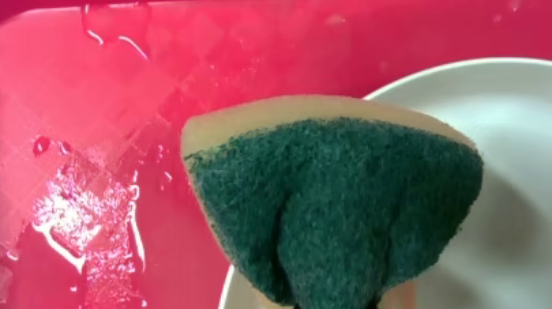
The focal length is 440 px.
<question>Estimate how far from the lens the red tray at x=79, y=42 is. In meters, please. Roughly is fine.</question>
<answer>Approximately 0.15m</answer>
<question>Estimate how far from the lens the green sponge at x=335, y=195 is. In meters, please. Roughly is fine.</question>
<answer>Approximately 0.08m</answer>
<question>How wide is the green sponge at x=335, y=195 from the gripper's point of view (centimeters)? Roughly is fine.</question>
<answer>Approximately 4cm</answer>
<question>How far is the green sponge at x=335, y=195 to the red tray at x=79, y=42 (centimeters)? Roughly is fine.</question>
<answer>Approximately 12cm</answer>
